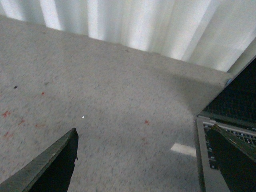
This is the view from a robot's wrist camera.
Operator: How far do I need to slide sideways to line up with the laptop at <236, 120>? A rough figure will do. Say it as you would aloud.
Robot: Two hundred thirty-three millimetres right
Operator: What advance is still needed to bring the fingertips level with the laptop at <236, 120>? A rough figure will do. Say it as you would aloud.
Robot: Two hundred three millimetres
